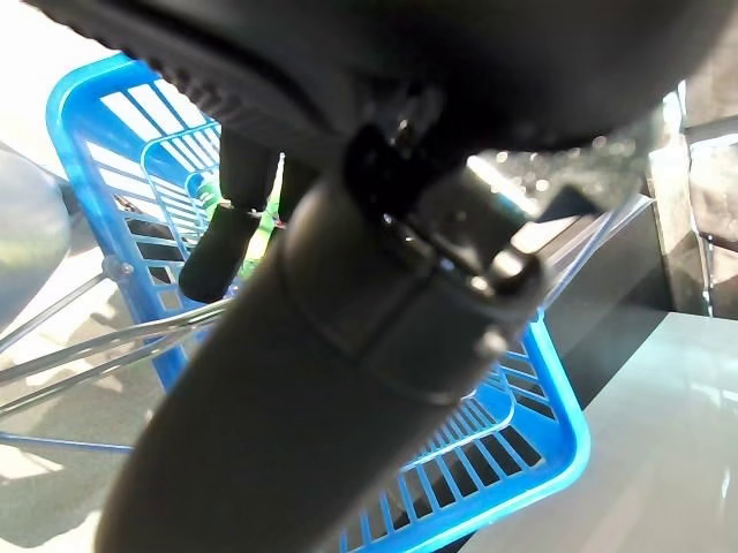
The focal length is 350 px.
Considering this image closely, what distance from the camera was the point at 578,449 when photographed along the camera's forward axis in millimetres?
273

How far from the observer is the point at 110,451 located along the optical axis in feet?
1.53

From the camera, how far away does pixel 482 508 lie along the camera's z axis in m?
0.28

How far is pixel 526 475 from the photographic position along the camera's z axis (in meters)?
0.29

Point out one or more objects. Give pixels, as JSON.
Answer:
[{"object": "basket", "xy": [525, 455]}]

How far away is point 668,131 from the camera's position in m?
0.75

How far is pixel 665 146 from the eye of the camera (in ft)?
2.48
